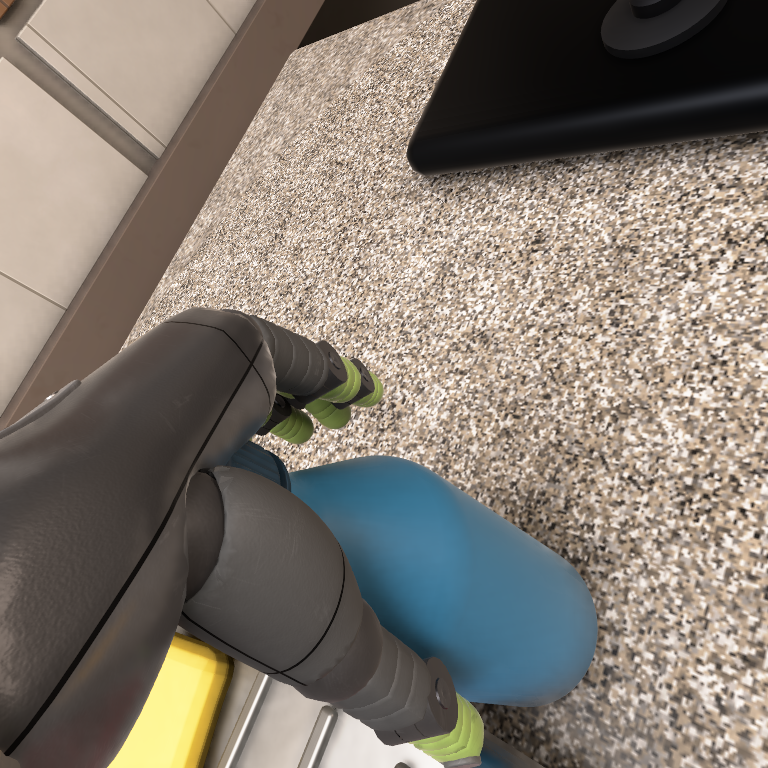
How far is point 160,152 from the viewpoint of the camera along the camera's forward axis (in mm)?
803

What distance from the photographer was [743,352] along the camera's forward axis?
0.264 meters

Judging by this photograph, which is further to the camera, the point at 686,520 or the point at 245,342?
the point at 686,520

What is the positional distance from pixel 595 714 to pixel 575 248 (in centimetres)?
24.8

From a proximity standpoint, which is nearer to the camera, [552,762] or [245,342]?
[245,342]

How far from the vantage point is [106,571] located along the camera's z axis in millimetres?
73

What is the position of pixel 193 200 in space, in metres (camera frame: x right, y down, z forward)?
(-0.276, -0.266, 0.821)

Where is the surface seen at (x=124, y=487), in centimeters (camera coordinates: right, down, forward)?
(-3.7, 1.5, 8.1)

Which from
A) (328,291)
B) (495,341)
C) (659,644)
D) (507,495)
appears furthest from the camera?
(328,291)

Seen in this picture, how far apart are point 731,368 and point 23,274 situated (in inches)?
29.85

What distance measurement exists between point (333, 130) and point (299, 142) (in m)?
0.052

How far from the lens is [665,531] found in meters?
0.249

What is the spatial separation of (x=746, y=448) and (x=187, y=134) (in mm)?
801

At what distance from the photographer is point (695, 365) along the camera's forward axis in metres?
0.274

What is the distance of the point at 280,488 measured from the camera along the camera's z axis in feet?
0.351

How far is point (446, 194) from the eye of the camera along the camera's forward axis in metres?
0.439

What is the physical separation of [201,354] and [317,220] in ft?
1.447

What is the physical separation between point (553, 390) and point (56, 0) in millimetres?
774

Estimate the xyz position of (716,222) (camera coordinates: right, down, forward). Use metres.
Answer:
(0.177, -0.086, 0.301)

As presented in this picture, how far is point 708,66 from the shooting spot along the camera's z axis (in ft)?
1.004

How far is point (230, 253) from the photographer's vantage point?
599 mm

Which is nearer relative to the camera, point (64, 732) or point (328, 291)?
point (64, 732)

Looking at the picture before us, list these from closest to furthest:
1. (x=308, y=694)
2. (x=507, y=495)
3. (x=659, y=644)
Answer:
(x=308, y=694), (x=659, y=644), (x=507, y=495)
